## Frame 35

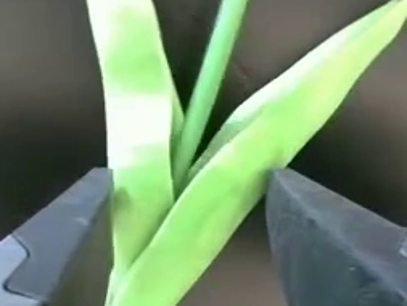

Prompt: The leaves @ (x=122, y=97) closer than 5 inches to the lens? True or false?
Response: true

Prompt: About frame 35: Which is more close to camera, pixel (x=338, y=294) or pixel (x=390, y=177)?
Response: pixel (x=338, y=294)

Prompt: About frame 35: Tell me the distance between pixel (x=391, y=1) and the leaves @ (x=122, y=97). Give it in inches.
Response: around 2.4 inches

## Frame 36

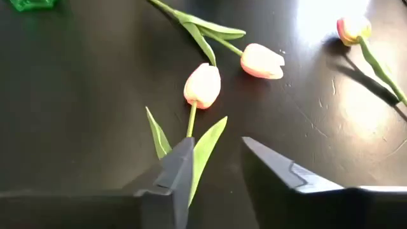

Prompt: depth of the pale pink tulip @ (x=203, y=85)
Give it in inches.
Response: around 7.6 inches

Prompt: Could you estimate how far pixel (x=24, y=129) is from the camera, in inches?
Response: around 6.9 inches

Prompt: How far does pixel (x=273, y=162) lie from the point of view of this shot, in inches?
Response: around 2.9 inches

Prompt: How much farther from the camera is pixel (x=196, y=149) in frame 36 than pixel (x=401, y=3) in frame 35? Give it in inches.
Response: 3.0 inches

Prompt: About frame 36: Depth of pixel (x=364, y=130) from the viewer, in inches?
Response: around 9.2 inches

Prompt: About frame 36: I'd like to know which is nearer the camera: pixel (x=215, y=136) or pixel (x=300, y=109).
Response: pixel (x=215, y=136)

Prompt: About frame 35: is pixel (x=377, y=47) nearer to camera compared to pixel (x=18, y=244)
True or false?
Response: false

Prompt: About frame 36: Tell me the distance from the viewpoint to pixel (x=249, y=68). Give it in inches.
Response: around 8.8 inches

